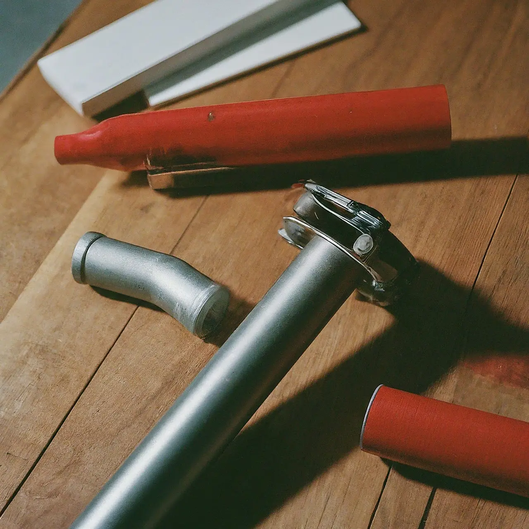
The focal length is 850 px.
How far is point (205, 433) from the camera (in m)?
0.348
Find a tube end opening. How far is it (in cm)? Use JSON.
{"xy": [368, 414], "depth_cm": 35.2}
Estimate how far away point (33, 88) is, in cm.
46.7
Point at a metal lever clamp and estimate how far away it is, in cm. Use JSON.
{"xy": [354, 240], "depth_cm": 37.6}
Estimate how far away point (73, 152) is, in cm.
41.7
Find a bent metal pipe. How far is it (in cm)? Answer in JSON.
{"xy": [151, 280], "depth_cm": 38.8}
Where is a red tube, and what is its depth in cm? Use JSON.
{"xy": [266, 130], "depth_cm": 40.5}
